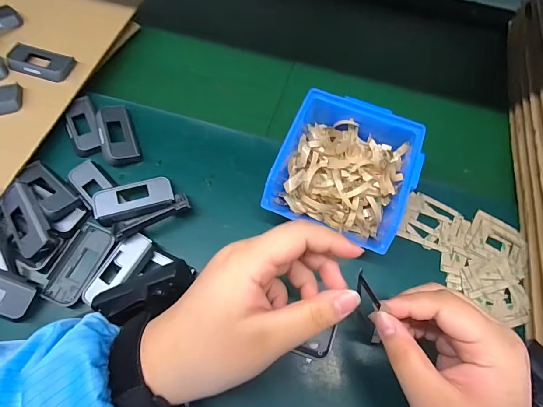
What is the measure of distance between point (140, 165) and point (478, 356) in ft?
1.120

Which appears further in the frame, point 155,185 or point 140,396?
point 155,185

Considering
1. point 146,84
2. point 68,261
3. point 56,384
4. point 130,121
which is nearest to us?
point 56,384

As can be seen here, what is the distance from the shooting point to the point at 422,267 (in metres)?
0.334

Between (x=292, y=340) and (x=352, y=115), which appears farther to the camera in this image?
(x=352, y=115)

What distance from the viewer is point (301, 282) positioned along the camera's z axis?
245 millimetres

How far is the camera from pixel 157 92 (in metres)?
0.431

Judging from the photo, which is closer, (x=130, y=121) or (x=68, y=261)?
(x=68, y=261)

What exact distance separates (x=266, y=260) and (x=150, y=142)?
9.50 inches

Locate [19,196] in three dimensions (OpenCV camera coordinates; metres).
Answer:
(-0.237, -0.007, 0.326)

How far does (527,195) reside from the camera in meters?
0.349

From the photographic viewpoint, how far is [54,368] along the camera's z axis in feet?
0.621

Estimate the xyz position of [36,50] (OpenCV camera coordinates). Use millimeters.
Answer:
(-273, -178, 401)

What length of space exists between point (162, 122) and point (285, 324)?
284 millimetres

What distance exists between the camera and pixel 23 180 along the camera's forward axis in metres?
0.338

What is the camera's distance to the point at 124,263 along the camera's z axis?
0.318 meters

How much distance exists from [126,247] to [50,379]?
14.8cm

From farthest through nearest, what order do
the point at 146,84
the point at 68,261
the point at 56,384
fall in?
1. the point at 146,84
2. the point at 68,261
3. the point at 56,384

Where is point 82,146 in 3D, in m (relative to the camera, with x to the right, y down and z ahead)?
(-0.202, -0.061, 0.369)

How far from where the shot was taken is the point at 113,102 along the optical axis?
0.391 m

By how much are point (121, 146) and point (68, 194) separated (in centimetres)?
7.1

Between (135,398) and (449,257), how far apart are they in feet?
0.976

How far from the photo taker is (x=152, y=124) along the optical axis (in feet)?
1.261
